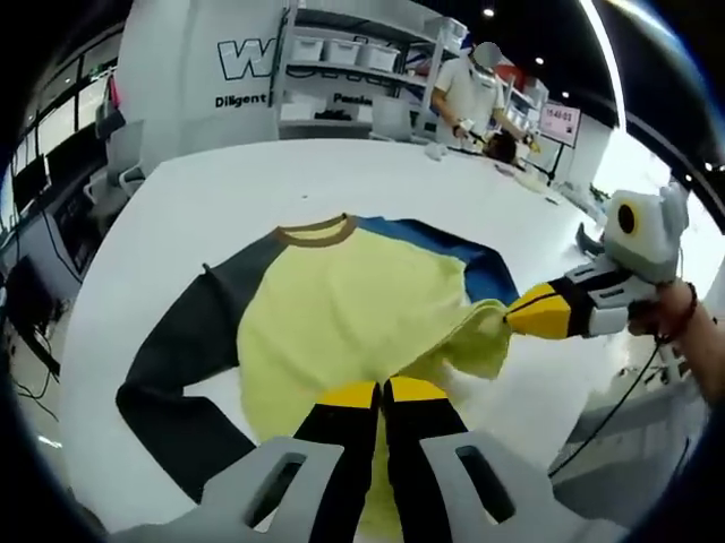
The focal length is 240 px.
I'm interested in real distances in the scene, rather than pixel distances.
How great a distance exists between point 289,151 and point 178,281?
645 millimetres

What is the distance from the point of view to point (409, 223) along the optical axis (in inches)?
17.32

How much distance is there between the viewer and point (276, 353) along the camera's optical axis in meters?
0.208

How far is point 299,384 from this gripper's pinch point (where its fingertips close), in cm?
10.2

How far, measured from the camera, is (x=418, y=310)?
28.0cm

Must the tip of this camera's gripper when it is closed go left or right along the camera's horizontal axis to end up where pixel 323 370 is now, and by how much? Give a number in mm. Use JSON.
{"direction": "left", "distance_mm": 39}

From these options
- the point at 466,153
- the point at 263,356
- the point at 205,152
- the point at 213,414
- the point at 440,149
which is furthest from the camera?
the point at 466,153

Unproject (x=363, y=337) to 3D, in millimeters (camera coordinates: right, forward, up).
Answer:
(-5, 240, -68)

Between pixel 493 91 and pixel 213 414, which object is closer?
pixel 213 414

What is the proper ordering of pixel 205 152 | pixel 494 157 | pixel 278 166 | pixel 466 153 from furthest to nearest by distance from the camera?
1. pixel 494 157
2. pixel 466 153
3. pixel 205 152
4. pixel 278 166

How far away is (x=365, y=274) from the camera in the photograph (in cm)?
31.3

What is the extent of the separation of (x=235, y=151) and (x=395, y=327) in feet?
2.788

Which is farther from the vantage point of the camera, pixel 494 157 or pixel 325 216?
pixel 494 157

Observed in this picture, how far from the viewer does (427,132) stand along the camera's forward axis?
2229 millimetres

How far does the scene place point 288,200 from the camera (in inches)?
17.32

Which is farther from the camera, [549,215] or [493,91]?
[493,91]

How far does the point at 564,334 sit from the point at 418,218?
378 millimetres

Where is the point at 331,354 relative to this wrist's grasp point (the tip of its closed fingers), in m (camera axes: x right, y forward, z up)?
(-0.033, 0.096, -0.029)

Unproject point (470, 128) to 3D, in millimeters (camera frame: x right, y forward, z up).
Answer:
(587, 1111, 822)

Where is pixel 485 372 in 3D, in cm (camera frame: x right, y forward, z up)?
(10.3, 17.9, -8.9)

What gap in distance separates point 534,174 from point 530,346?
1915 mm

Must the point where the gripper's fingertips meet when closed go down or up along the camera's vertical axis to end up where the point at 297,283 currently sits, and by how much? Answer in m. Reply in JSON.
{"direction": "up", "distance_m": 0.036}

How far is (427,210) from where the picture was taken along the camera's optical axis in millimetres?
500

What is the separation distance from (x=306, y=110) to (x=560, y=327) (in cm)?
218.2

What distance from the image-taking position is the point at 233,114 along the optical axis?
0.756m

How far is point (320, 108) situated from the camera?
1.885 m

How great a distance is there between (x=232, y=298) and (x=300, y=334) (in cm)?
9.4
